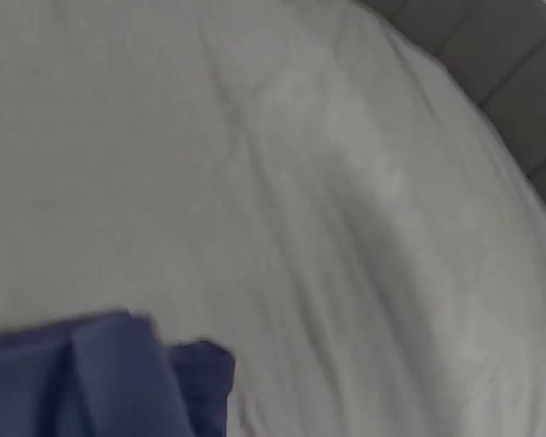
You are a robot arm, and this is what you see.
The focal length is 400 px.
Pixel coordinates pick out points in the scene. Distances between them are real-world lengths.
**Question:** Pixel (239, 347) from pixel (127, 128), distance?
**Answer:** 18.1 cm

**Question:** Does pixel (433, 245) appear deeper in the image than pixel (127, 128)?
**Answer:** Yes

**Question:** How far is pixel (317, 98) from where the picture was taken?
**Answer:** 45.3 cm

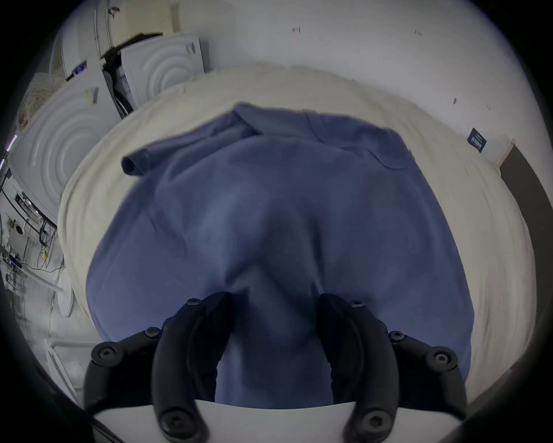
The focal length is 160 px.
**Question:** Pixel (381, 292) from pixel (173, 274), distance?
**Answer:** 20.6 cm

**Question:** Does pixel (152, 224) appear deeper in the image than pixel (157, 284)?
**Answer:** Yes

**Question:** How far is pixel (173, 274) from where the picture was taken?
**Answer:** 13.7 cm

